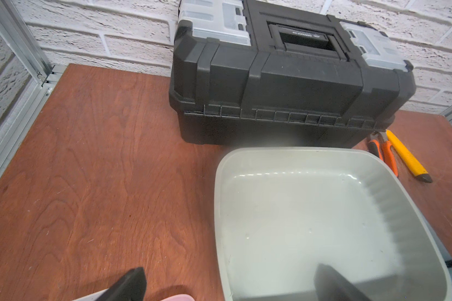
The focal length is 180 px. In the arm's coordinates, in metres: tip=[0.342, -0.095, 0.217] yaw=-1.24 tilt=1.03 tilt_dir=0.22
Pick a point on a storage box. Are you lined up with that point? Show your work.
Storage box: pixel (286, 76)
Where the gripper would land if lowered vertically: (207, 284)
Gap right in the picture: about 0.086 m
Gap up in the picture: about 0.236 m
Picture right, in the arm's axes = (cos(yaw), sin(yaw)) = (cos(-1.24), sin(-1.24)) = (0.325, -0.946)
Picture up, in the arm's axes = (-sin(yaw), cos(yaw)) = (0.946, 0.325)
Move = gap right * picture right + gap up * picture up = 0.086 * (0.325, -0.946) + 0.236 * (0.946, 0.325) = (0.251, -0.005) m
Goal = tip + move = (0.342, -0.095) + (0.251, -0.005) = (0.593, -0.100) m
Length of the move = sqrt(0.251^2 + (-0.005)^2) = 0.251 m
Lined up (within 0.02 m)? 0.251 >= 0.02, so no
